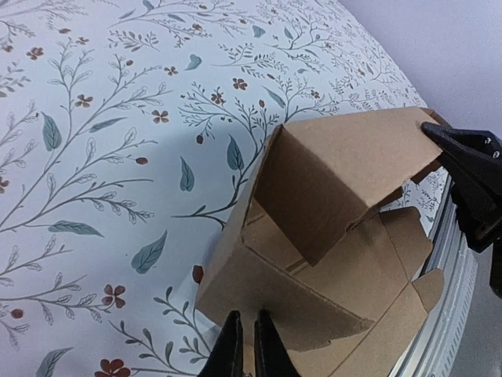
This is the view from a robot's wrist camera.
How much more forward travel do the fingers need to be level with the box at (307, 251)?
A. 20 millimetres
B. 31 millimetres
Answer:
B.
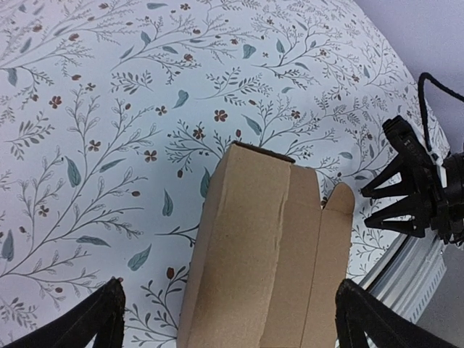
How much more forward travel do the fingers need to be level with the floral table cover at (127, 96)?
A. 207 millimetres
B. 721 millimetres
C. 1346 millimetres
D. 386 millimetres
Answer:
A.
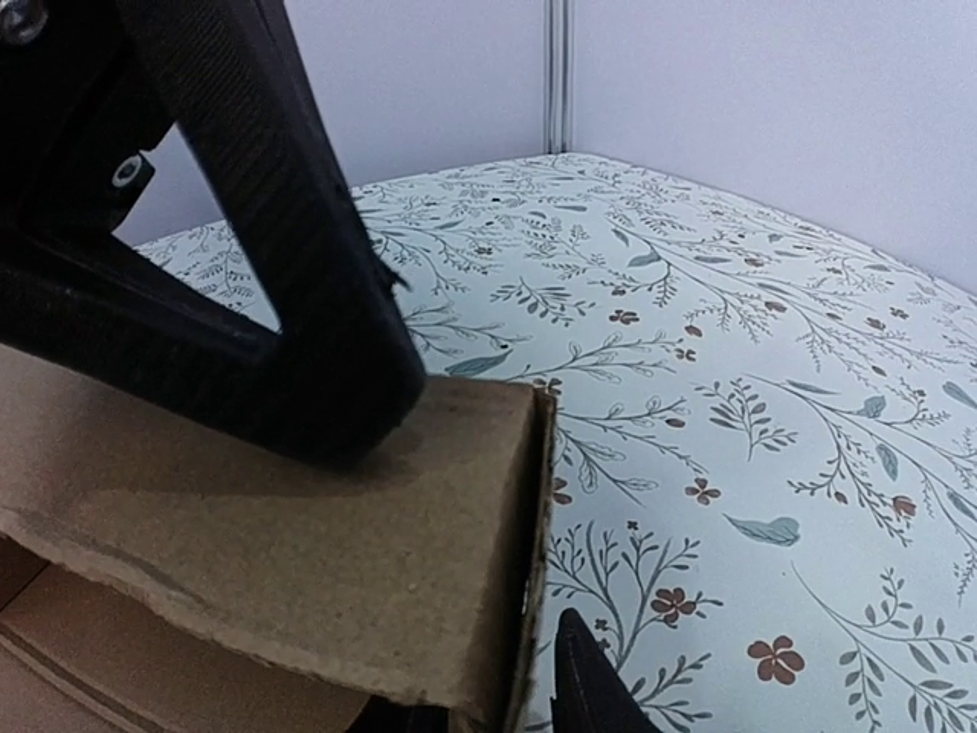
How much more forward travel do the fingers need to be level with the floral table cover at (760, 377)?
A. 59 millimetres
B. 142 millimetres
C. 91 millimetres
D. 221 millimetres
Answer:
B.
